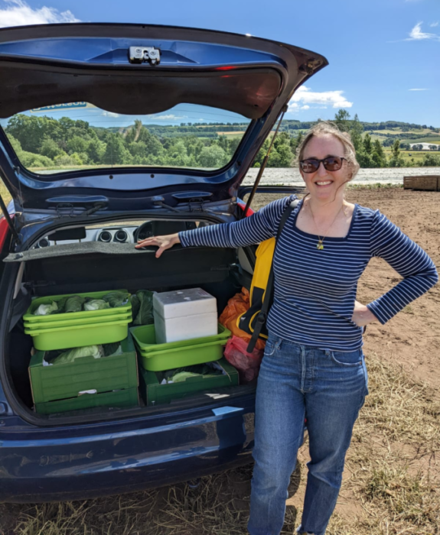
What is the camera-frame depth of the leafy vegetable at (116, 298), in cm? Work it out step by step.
Opposite edges: (102, 298), (130, 295)
Physical size across the view: about 14.8 cm
Apparent size = sqrt((130 - 102)^2 + (298 - 295)^2) = 28 px
Focal length: about 430 px
Depth = focal length * physical size / apparent size = 430 * 14.8 / 28 = 227.3 cm
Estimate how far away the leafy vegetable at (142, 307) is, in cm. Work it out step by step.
Opposite edges: (141, 290), (142, 325)
Physical size across the view: about 22.0 cm
Apparent size = sqrt((142 - 141)^2 + (325 - 290)^2) = 35 px
Depth = focal length * physical size / apparent size = 430 * 22.0 / 35 = 270.3 cm
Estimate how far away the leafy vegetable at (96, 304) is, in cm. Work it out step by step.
Opposite edges: (83, 305), (109, 303)
Physical size across the view: about 13.1 cm
Apparent size = sqrt((109 - 83)^2 + (305 - 303)^2) = 26 px
Depth = focal length * physical size / apparent size = 430 * 13.1 / 26 = 216.7 cm
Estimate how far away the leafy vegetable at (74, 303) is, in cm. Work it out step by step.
Opposite edges: (64, 303), (84, 303)
Physical size across the view: about 9.9 cm
Apparent size = 84 - 64 = 20 px
Depth = focal length * physical size / apparent size = 430 * 9.9 / 20 = 212.8 cm
